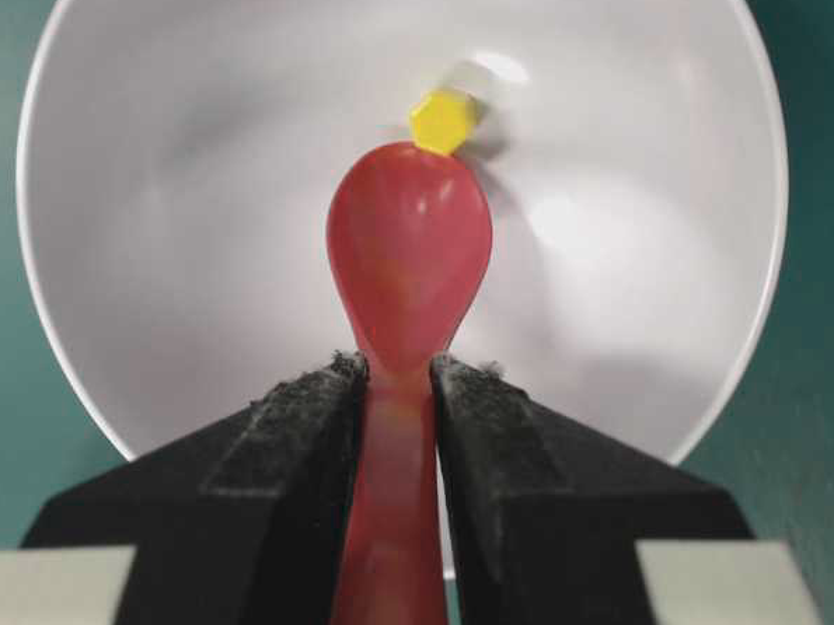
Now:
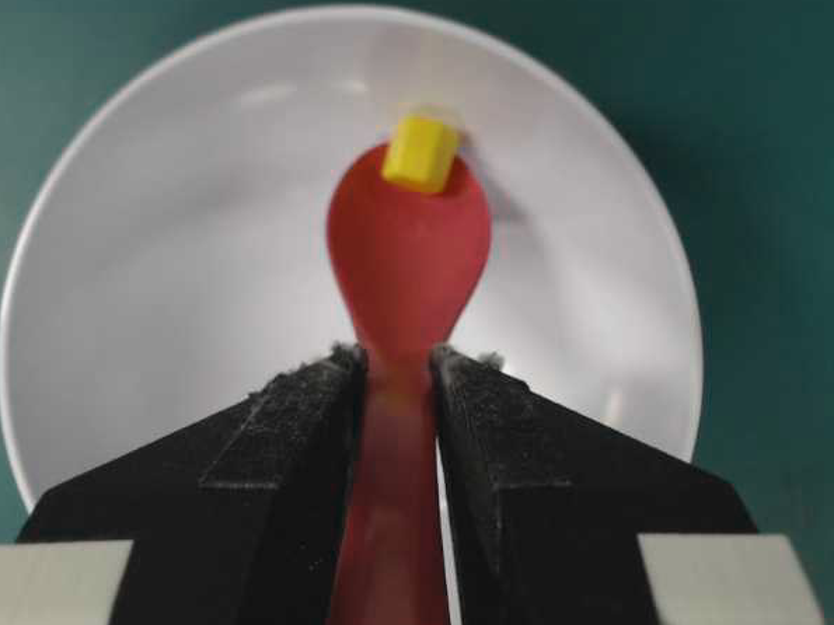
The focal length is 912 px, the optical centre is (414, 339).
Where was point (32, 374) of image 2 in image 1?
[53, 215]
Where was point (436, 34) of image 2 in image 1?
out of view
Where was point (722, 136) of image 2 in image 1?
out of view
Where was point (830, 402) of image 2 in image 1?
out of view
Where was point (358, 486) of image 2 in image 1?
moved
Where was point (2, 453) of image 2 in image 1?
[30, 302]
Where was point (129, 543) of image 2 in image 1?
on the gripper
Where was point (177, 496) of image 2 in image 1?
on the gripper
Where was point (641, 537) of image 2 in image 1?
on the gripper
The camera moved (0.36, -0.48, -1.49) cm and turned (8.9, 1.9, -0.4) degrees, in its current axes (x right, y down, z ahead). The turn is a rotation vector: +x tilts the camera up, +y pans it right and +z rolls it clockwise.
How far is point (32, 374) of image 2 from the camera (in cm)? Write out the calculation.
Same point in image 1: (53, 215)
Lens distortion: small
Without the rotation = (53, 215) rotated by (-8.9, -1.9, 0.4) degrees = (21, 354)
Parallax in y = 354 − 374 = -20 px
Pixels from centre = 354 − 339 = 15 px
Depth = (focal length × move down − pixels from centre × move ahead) ÷ parallax = (912 × (-0.48) − 15 × (-1.49)) ÷ (-20) = (-437.76 − (-22.35)) ÷ (-20) = -415.41 ÷ (-20) = 20.8 cm
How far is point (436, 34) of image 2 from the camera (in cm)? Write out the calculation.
Same point in image 1: out of view, so can't triangulate
Depth by eye ≈ 19.3 cm
